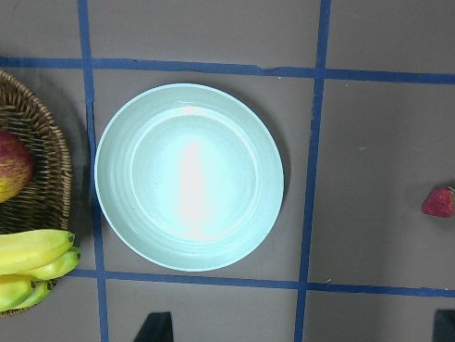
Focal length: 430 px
lateral offset of the strawberry at pixel (441, 204) from the gripper fingers in centimetres?

Roughly 15.9cm right.

In gripper-forward terms, how far away is the strawberry at pixel (441, 204) from the tips in centimetres?

29.8cm in the pointing direction.

